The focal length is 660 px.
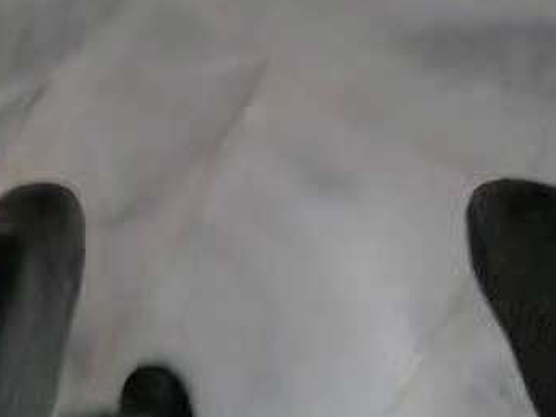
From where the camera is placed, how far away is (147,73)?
704mm

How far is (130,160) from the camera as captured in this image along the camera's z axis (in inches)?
26.77

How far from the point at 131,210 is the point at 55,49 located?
21.7cm

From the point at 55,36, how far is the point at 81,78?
0.223ft

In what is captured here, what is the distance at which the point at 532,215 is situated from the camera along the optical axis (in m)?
0.091

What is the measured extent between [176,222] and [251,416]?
202 mm

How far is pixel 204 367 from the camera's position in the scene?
64.6 cm

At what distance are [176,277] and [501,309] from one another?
580 millimetres

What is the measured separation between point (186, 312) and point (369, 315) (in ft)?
0.586

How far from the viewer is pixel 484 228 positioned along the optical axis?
0.103m

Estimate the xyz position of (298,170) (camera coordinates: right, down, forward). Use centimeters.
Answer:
(1.9, -3.9, 68.3)

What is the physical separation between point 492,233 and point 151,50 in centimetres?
66.1

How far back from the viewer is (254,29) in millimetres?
729

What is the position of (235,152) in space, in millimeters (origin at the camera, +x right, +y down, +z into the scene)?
(-46, -58, 684)

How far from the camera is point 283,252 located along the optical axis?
667 mm

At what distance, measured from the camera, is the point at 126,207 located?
671mm

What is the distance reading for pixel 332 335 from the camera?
65.5 centimetres

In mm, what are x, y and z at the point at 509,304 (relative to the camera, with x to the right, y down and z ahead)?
(31, 13, 96)
